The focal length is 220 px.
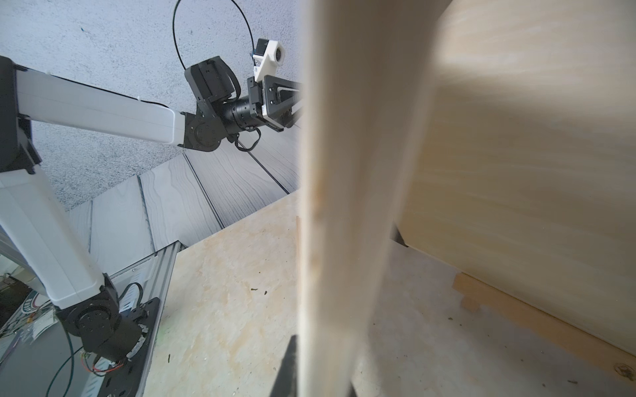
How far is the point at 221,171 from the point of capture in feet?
2.261

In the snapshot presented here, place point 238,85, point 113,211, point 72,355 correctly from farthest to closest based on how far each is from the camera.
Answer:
point 113,211 > point 72,355 > point 238,85

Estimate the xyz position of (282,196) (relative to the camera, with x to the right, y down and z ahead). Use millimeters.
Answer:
(-102, -38, 705)

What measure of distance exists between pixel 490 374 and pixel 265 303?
32.7 cm

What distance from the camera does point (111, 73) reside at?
1.907ft

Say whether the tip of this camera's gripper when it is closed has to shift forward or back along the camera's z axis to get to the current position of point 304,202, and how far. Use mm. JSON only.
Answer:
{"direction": "back", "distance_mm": 24}

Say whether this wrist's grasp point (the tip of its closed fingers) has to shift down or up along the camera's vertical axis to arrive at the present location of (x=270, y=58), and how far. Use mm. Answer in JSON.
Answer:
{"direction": "up", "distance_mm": 298}

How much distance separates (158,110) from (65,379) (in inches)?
20.43

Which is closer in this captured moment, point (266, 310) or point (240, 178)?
point (266, 310)

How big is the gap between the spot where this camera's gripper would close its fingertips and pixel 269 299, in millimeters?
344

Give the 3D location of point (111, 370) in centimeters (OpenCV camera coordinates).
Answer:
(-36.3, 26.6, 39.6)

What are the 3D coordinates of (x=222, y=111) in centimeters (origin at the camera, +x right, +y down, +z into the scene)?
(-17.1, -17.0, 41.4)

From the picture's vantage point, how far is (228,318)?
413 mm

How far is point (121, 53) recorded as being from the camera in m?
0.570

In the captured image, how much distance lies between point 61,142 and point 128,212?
233 millimetres

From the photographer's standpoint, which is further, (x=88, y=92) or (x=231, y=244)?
(x=231, y=244)

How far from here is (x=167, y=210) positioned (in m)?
0.676

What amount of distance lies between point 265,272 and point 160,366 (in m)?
0.227

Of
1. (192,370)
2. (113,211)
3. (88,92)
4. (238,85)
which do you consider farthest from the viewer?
(113,211)

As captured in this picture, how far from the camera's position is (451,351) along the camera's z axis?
0.268 meters

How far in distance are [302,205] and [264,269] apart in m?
0.428

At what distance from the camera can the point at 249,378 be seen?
1.061ft

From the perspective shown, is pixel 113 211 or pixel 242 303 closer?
pixel 242 303

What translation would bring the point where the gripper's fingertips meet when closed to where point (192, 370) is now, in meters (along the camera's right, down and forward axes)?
(-0.199, 0.194, 0.268)

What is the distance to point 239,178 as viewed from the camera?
2.278 ft

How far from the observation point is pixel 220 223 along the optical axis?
687mm
